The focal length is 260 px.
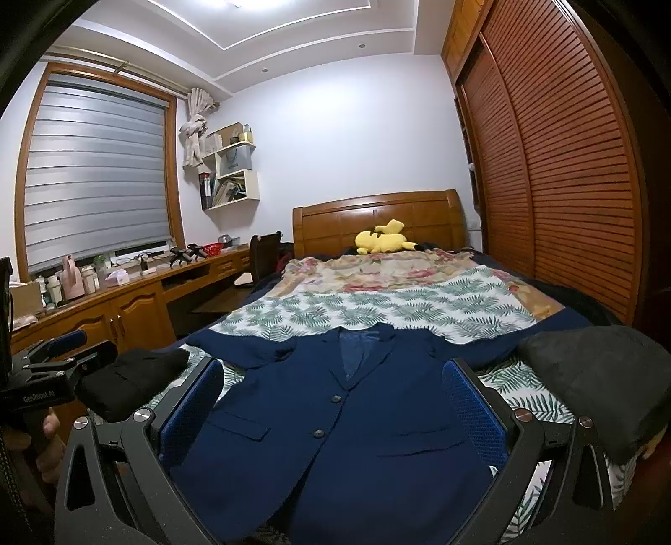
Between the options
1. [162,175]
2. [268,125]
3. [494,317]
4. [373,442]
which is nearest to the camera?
[373,442]

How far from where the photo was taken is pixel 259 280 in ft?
5.259

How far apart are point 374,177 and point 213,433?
6.801 ft

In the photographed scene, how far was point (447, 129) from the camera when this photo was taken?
173.6 centimetres

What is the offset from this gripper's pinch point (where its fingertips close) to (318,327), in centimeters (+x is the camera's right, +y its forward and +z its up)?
(-6.1, 73.6, -9.9)

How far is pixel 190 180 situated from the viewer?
1910 millimetres

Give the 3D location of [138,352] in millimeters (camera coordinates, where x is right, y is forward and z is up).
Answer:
(-592, 594, -197)

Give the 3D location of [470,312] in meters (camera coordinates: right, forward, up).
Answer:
(0.425, 0.738, -0.082)

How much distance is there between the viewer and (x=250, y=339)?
74.2 cm

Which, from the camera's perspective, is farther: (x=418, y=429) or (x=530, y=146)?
(x=530, y=146)

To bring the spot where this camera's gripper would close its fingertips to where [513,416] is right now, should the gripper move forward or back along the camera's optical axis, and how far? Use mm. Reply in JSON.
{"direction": "back", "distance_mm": 66}

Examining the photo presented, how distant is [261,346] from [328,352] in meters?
0.192

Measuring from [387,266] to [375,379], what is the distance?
120.2 cm

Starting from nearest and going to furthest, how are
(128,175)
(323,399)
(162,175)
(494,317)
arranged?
(323,399)
(494,317)
(128,175)
(162,175)

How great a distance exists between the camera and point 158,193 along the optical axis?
1612 millimetres

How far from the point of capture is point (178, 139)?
167.3 cm

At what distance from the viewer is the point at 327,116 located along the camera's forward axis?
1.914m

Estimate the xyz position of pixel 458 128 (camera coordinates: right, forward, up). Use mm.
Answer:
(1032, 1706, 1329)

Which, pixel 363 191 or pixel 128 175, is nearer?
pixel 128 175

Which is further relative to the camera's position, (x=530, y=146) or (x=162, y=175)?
(x=162, y=175)

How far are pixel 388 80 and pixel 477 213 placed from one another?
4.635 feet

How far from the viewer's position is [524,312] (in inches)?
24.43

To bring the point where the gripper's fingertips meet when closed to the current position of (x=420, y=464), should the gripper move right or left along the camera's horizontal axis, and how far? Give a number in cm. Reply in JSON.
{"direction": "right", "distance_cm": 11.0}

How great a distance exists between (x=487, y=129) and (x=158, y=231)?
2409mm

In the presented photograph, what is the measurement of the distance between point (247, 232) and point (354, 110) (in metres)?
1.492

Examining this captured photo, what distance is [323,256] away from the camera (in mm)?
1968

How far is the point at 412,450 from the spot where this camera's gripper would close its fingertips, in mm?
275
